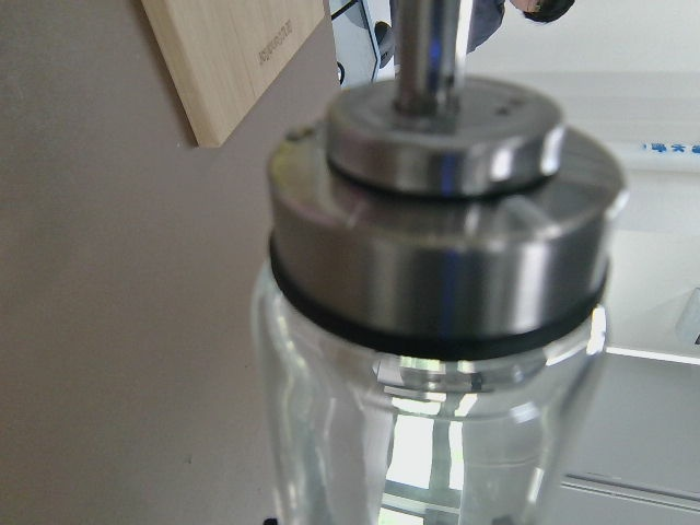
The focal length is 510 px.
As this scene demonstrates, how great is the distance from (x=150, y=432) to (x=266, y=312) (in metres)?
0.137

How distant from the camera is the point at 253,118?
1.379ft

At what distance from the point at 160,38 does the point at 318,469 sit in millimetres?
275

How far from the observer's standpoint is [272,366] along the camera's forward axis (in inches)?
15.18

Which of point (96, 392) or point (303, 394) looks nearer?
point (96, 392)

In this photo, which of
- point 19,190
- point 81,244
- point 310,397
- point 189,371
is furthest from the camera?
point 189,371

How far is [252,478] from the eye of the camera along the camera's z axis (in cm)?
48.7

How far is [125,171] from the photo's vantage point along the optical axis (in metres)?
0.286

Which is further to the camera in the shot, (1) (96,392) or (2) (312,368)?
(2) (312,368)

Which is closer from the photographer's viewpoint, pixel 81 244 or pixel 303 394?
pixel 81 244

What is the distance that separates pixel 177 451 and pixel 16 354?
0.534ft

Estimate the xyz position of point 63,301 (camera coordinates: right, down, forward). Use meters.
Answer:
(-0.145, 0.020, 0.254)

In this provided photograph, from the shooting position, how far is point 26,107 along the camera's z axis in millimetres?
224

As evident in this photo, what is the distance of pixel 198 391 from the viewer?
1.250ft

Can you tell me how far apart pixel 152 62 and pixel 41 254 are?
132 millimetres

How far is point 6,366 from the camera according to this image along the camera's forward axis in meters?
0.226

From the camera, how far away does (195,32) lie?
30.9 cm

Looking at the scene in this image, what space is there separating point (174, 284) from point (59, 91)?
0.463 feet

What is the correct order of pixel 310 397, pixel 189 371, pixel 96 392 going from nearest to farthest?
pixel 96 392, pixel 310 397, pixel 189 371

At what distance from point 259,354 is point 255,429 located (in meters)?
0.077

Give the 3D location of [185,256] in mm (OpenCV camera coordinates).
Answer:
(-115, -3, 349)

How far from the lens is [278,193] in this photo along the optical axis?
1.341 ft

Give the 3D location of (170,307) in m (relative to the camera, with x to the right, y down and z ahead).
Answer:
(-0.121, 0.031, 0.337)
